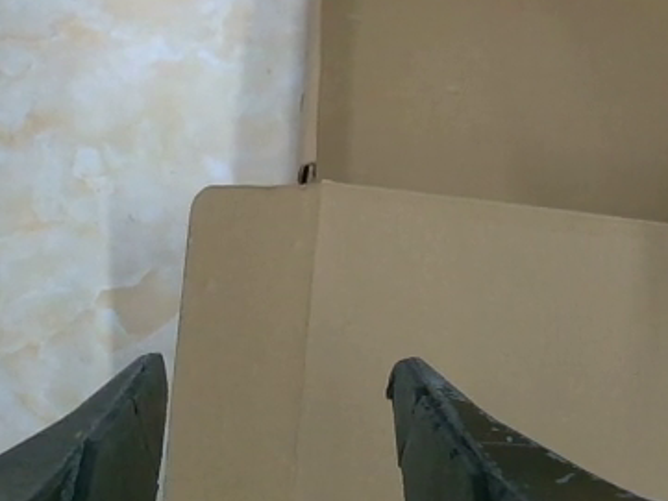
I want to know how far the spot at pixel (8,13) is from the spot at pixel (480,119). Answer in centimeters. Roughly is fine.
26 centimeters
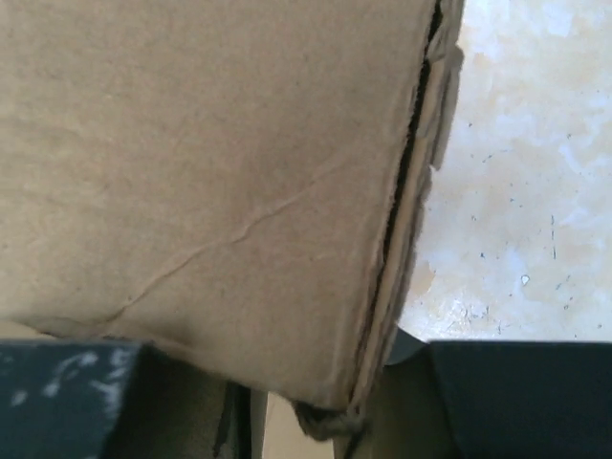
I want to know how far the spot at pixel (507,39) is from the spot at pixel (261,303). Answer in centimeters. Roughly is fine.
23 centimeters
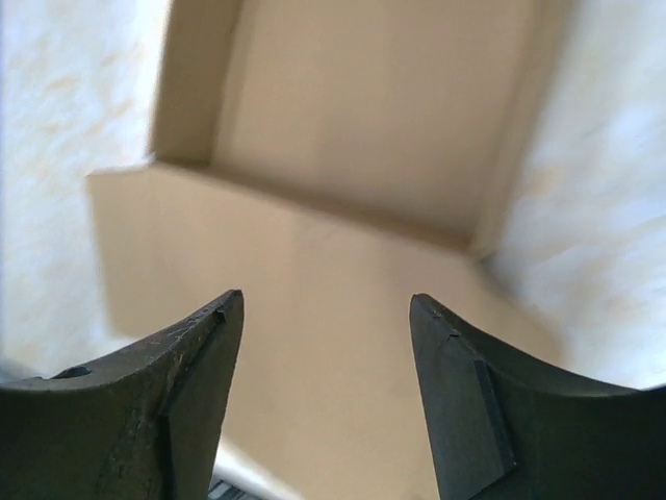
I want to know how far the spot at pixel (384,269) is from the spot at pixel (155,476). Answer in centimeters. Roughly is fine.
18 centimeters
